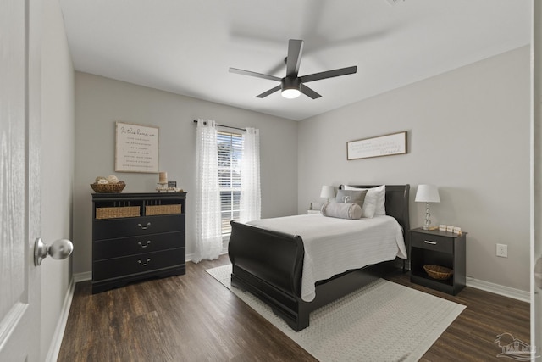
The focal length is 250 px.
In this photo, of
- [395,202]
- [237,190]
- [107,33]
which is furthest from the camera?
[237,190]

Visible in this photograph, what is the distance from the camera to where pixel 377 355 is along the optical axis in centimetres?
172

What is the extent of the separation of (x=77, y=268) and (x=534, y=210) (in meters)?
3.96

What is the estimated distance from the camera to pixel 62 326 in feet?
6.57

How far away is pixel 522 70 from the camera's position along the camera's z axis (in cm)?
255

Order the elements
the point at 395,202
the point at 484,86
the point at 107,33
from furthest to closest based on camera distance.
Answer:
1. the point at 395,202
2. the point at 484,86
3. the point at 107,33

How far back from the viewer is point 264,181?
15.7ft

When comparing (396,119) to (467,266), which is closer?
(467,266)

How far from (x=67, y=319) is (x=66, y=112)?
1.89 metres

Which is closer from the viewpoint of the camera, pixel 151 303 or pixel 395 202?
pixel 151 303

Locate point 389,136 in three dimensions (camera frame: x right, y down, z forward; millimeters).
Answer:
(1741, -657, 3633)

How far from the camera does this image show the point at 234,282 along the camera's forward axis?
9.31 feet

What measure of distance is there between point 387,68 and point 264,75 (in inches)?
62.4

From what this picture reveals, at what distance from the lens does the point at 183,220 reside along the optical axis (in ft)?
10.8

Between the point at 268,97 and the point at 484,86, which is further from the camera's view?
the point at 268,97

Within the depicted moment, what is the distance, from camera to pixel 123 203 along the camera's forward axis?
9.98 feet

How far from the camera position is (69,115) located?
104 inches

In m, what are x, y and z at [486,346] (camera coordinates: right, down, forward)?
(1.58, 1.21, 1.82)

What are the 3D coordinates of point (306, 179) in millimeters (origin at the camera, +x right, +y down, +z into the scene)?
(736, -35, 5078)

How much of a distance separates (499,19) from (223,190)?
151 inches

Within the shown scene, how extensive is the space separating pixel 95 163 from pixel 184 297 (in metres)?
2.04

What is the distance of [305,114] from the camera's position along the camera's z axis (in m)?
4.89

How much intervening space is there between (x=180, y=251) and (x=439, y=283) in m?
3.09
